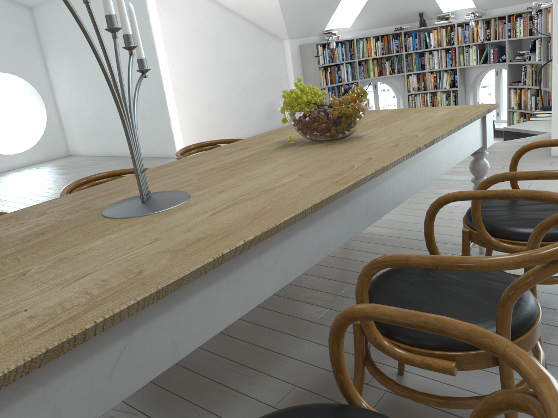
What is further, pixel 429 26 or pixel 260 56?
pixel 429 26

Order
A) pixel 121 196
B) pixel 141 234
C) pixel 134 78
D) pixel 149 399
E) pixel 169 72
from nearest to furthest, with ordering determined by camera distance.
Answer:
pixel 141 234 < pixel 121 196 < pixel 149 399 < pixel 169 72 < pixel 134 78

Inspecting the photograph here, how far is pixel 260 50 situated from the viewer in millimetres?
8037

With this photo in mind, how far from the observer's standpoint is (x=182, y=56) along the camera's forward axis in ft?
22.3

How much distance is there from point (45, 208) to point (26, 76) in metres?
7.95

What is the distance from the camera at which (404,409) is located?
1.60 meters

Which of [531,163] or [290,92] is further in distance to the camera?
[531,163]

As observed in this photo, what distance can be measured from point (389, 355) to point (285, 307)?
1213 millimetres

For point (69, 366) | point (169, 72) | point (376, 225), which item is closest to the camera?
point (69, 366)

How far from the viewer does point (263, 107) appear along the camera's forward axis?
8176 millimetres

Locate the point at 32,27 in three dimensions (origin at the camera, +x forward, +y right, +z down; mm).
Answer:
(8415, -4286, -2914)

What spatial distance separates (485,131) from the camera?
2383 mm

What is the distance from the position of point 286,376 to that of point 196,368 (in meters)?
0.39

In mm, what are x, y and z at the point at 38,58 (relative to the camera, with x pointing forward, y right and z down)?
(8526, -4237, -2404)

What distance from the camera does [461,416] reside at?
1.53 meters

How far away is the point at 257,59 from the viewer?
799cm

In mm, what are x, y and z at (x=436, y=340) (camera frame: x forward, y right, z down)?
(1150, 376, 348)

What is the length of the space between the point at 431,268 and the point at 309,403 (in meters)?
0.88

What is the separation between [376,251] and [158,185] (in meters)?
1.56

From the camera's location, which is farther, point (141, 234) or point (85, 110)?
point (85, 110)

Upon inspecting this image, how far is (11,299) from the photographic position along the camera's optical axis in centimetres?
92

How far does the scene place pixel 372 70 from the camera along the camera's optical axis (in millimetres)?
9170

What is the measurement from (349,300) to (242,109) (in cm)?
584
